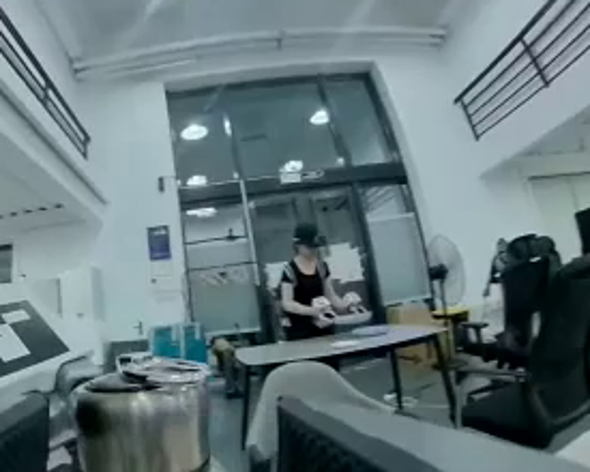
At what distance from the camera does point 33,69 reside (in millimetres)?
2294

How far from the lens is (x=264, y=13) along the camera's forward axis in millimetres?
4476

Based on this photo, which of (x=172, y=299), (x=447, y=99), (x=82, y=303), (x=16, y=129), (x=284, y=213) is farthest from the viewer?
(x=447, y=99)

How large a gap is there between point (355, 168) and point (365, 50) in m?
2.130

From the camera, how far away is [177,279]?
12.443ft

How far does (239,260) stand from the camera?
168.81 inches

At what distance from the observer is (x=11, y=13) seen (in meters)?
2.038

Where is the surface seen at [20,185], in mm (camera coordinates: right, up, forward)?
(-2918, 601, 2638)

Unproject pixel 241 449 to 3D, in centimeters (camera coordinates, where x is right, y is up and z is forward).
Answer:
(-26.7, -146.7, 200.8)

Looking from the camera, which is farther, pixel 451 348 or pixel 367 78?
pixel 367 78

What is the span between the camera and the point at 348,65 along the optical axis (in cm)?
533.6

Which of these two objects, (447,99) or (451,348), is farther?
(447,99)

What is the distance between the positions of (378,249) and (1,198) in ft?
16.702

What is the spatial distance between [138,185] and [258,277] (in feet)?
6.693

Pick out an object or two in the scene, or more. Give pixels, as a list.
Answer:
- lid (138,430)

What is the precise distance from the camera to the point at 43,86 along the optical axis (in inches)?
99.51

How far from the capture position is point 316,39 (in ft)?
16.243

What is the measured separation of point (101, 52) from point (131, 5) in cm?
84.6
